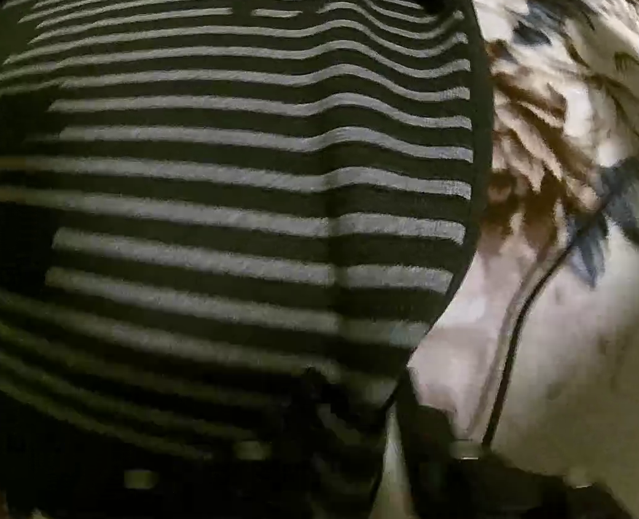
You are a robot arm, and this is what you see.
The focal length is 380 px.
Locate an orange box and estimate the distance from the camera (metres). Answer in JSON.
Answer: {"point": null, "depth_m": null}
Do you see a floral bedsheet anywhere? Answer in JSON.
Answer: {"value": true}
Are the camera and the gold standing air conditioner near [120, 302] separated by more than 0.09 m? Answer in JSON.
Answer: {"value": null}
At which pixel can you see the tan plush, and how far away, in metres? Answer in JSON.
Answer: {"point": null, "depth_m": null}
